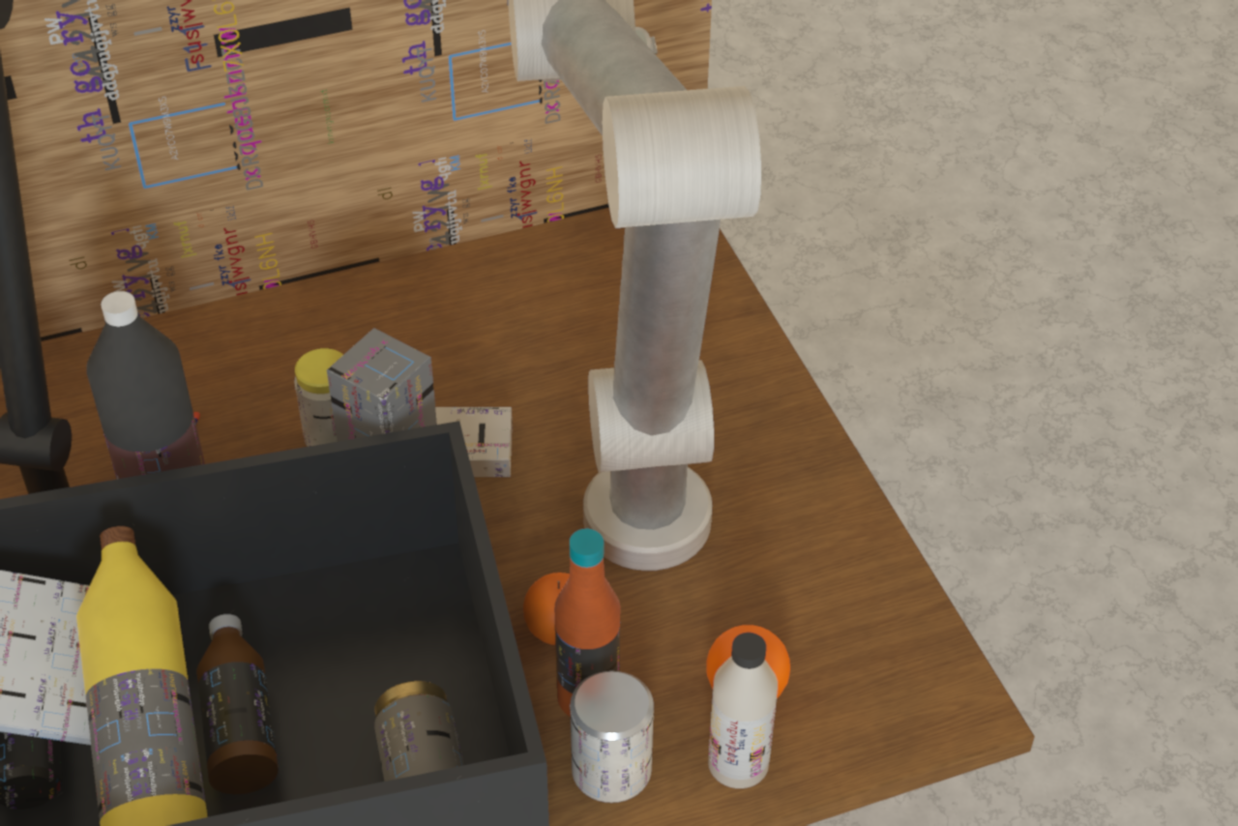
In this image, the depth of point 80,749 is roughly 1.76 meters.
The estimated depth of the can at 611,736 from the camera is 1.64 meters.
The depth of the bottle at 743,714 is 1.65 meters.
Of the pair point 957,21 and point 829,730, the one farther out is point 957,21.
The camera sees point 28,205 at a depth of 2.00 meters.
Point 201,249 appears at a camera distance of 2.13 meters.
